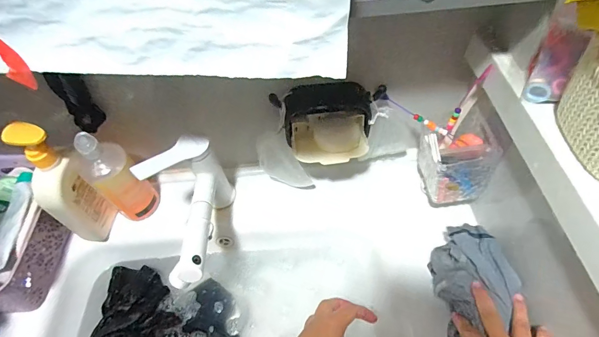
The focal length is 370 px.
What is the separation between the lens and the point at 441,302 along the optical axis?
0.508 meters

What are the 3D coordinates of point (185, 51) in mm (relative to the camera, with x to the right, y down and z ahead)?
(-89, -91, 289)

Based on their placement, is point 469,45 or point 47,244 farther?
point 47,244

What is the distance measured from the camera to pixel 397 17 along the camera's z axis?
0.506 m

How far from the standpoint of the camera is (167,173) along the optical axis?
0.675 metres

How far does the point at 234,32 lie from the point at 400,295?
0.434m

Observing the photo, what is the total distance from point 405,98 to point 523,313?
0.322 meters

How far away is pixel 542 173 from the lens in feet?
1.242

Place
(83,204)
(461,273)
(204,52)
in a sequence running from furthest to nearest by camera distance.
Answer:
1. (83,204)
2. (461,273)
3. (204,52)

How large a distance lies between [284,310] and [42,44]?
489 millimetres

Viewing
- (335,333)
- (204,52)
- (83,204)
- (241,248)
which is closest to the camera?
(204,52)

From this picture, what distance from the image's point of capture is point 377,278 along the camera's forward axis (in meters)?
0.582

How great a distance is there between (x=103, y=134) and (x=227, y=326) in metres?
0.357

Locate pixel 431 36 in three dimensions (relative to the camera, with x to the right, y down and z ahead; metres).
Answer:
(0.184, -0.185, 0.517)

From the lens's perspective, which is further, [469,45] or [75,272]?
[75,272]

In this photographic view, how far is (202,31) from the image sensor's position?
280mm

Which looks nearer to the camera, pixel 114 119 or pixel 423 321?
pixel 423 321

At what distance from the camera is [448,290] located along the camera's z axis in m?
0.477

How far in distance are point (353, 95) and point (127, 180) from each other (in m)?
0.366

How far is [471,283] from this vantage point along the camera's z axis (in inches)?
18.56

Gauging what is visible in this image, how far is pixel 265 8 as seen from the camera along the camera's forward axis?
0.265 metres

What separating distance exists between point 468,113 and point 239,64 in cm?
40.2

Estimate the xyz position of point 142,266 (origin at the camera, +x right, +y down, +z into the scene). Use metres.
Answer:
(-0.280, 0.176, 0.661)
